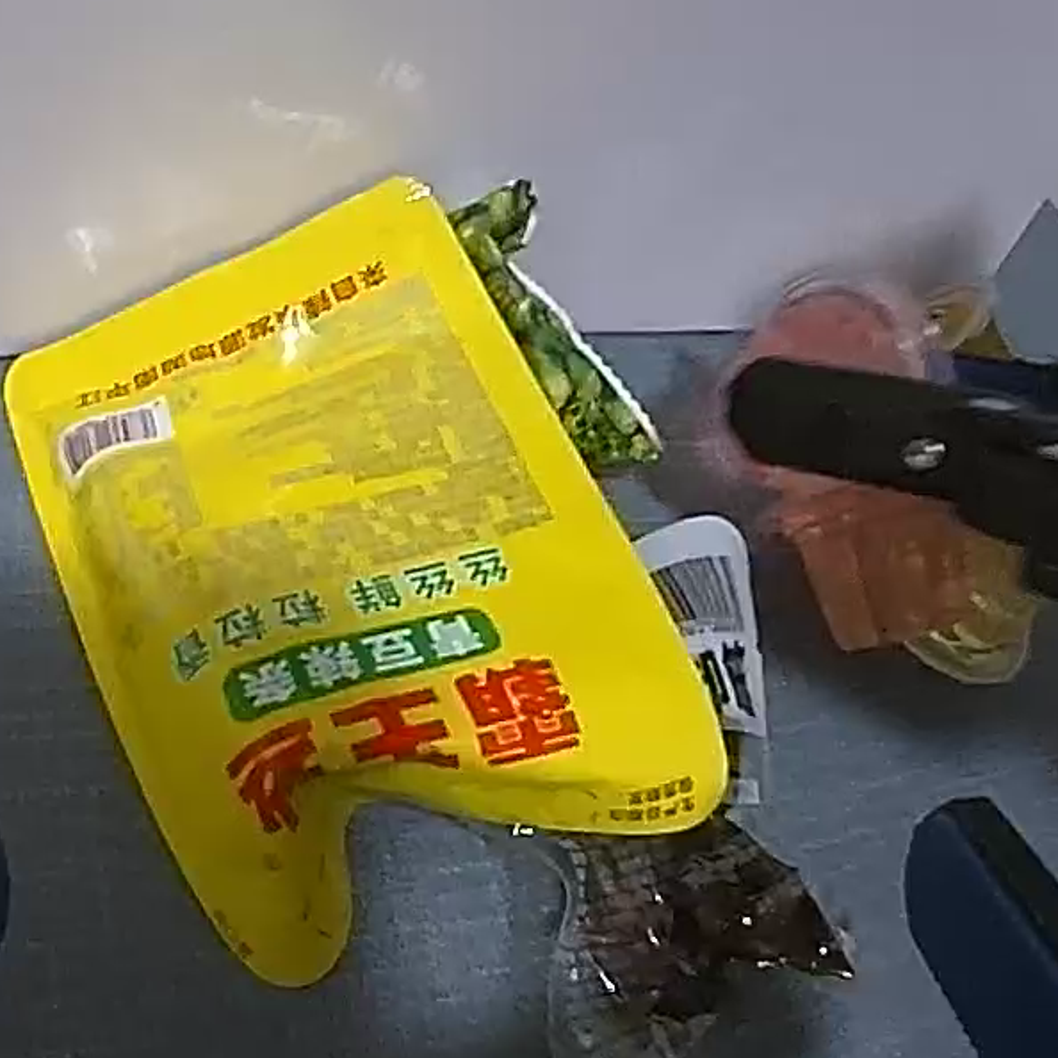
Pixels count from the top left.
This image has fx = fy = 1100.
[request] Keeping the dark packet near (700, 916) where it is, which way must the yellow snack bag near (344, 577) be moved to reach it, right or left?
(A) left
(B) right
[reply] B
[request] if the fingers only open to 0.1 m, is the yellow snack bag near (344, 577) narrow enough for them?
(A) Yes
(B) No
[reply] A
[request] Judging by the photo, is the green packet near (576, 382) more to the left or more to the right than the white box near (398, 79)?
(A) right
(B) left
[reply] A
